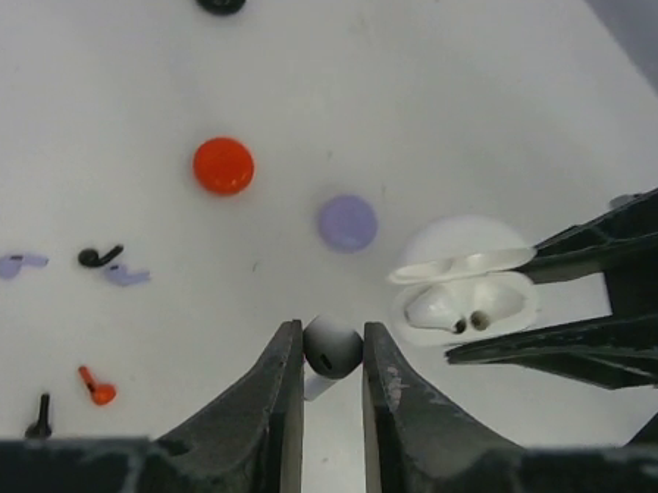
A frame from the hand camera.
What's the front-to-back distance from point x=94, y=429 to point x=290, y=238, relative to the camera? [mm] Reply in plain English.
Point x=290, y=238 sits 80 millimetres further back.
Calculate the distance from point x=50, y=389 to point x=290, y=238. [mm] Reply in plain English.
Around 209 millimetres.
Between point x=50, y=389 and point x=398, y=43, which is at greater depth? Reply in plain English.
The farther one is point x=398, y=43.
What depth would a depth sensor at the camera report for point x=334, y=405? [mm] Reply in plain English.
I'd estimate 444 millimetres.
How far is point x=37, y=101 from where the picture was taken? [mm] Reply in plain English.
About 460 millimetres from the camera.
